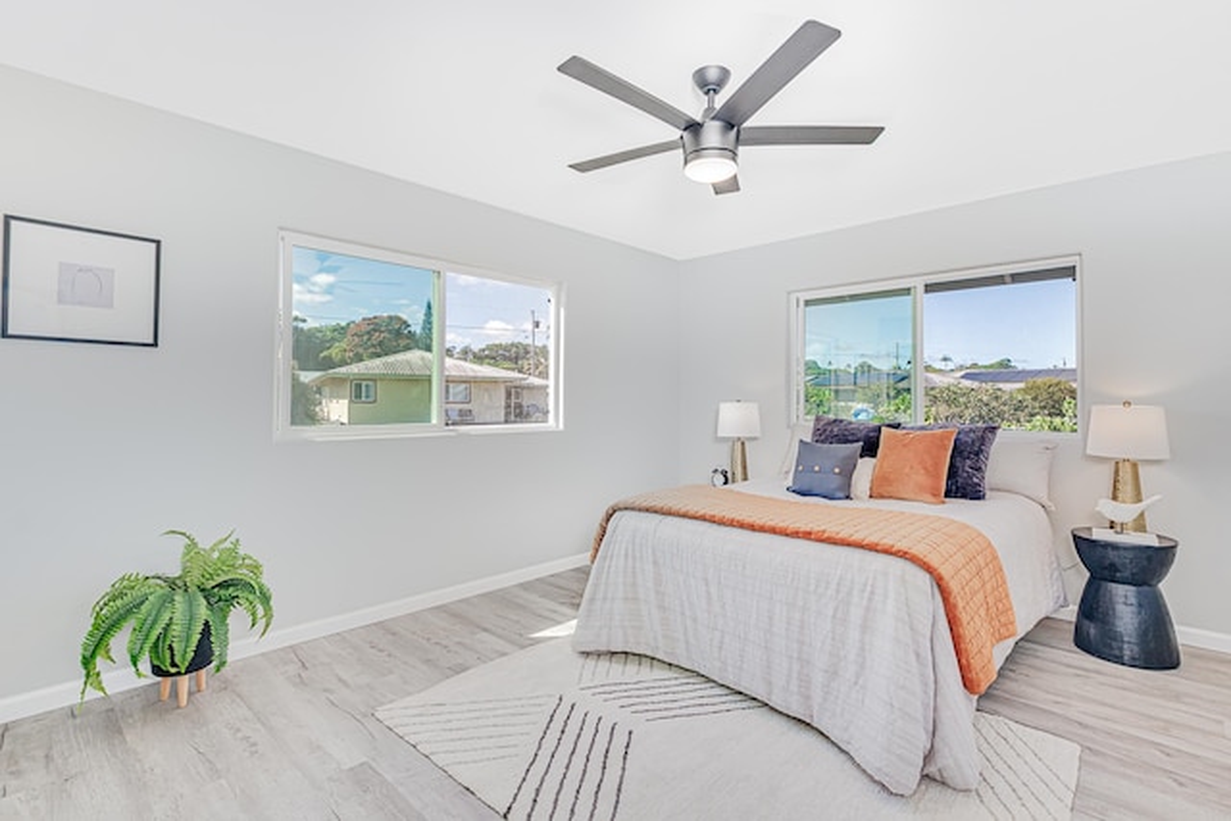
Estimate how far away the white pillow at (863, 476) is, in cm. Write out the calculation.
Edges: (866, 457), (858, 500)
Actual size ≈ 23.0 cm
Size in pixels = √((866 - 858)² + (500 - 457)²) = 44 px
Focal length ≈ 600 px
Depth = focal length · actual size / size in pixels = 600 · 23.0 / 44 = 313.6 cm
